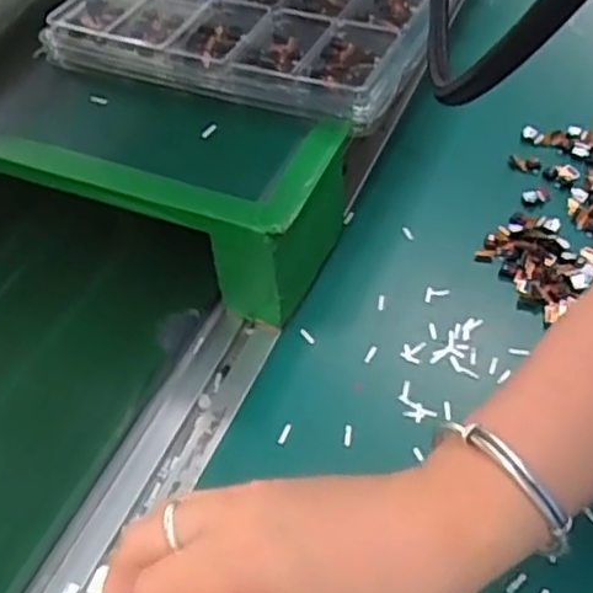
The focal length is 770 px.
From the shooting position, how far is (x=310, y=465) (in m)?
0.40

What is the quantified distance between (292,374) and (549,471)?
0.18 m

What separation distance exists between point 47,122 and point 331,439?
25.4 centimetres

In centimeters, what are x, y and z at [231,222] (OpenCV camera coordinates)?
(-3.3, -3.8, 39.2)

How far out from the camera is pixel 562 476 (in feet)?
0.92

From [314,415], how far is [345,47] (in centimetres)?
21.8

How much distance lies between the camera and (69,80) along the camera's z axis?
0.49 meters

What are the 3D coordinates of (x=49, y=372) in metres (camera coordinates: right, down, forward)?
(-0.184, 0.056, 0.582)

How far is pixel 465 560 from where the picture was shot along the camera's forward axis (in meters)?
0.26

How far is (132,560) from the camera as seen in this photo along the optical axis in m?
0.28

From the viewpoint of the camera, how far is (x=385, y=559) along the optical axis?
25.8cm

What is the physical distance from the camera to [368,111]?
0.43 m

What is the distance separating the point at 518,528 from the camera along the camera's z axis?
26.3 centimetres

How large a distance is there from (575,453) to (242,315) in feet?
0.74

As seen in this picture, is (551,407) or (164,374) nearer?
(551,407)

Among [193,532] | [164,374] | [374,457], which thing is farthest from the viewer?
[164,374]

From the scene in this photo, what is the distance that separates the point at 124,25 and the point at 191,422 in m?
0.26

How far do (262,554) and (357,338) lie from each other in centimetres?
20.7

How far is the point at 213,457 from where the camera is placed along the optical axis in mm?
403

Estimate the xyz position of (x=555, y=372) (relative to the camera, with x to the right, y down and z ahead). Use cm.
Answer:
(9.5, 2.8, 28.6)

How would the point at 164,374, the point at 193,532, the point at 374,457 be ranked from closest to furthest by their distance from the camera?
the point at 193,532
the point at 374,457
the point at 164,374

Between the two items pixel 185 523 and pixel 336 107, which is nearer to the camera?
pixel 185 523

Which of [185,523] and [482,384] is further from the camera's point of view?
[482,384]
